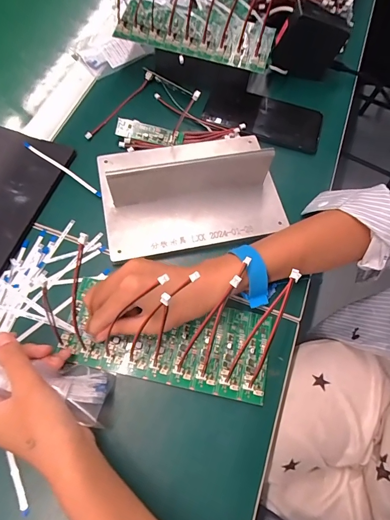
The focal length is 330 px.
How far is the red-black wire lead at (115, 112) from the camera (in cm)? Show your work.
Edge pixels: (152, 73), (87, 139)
Physical span across the view ≈ 12.5 cm
Span in the image = √((152 − 87)² + (139 − 73)²) = 93 px
Distance = focal length × physical span ÷ span in the image = 330 × 12.5 ÷ 93 = 44.4 cm
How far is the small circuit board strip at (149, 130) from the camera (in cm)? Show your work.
Edge pixels: (116, 127), (182, 139)
Physical span across the view ≈ 8.6 cm
Span in the image = √((182 − 116)² + (139 − 127)²) = 67 px
Distance = focal length × physical span ÷ span in the image = 330 × 8.6 ÷ 67 = 42.4 cm
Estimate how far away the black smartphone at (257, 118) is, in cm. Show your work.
Edge pixels: (207, 100), (319, 135)
Physical span across the view ≈ 15.9 cm
Span in the image = √((319 − 207)² + (135 − 100)²) = 117 px
Distance = focal length × physical span ÷ span in the image = 330 × 15.9 ÷ 117 = 44.8 cm
